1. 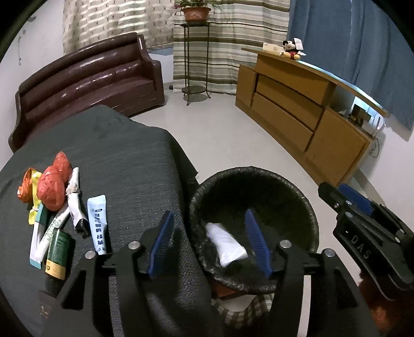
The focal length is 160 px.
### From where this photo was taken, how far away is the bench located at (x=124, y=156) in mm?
195 millimeters

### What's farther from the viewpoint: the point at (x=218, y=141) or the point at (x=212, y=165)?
the point at (x=218, y=141)

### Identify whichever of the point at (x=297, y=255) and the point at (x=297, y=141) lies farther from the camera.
the point at (x=297, y=141)

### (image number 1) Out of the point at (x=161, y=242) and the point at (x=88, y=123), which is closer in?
the point at (x=161, y=242)

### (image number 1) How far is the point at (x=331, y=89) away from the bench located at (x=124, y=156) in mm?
944 millimeters

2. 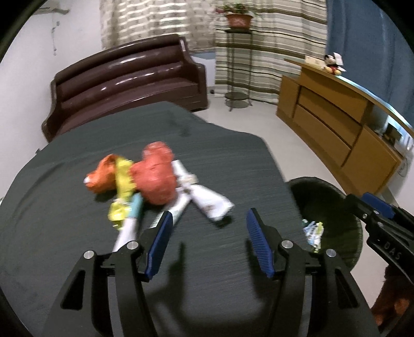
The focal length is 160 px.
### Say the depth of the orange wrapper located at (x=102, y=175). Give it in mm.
166 millimeters

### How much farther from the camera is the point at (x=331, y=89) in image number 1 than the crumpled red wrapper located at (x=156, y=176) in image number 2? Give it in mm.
413 millimeters

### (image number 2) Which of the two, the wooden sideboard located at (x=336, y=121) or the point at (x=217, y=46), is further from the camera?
the point at (x=217, y=46)

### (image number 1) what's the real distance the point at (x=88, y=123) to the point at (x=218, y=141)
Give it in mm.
968 millimeters

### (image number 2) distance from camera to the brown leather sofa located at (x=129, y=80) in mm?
1450 millimeters

